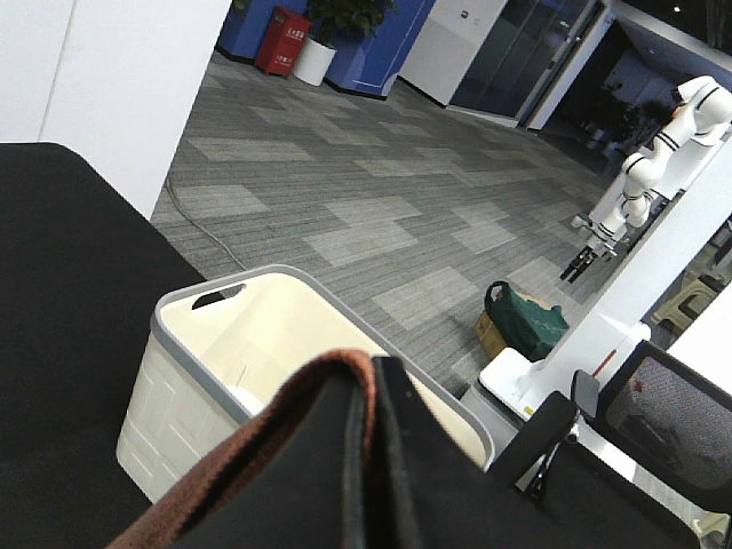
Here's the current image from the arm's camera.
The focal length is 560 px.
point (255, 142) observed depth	3.7 metres.
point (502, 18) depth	6.8 metres.
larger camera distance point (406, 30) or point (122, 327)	Point (406, 30).
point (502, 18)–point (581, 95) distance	1.5 metres.
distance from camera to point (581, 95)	7.4 metres.
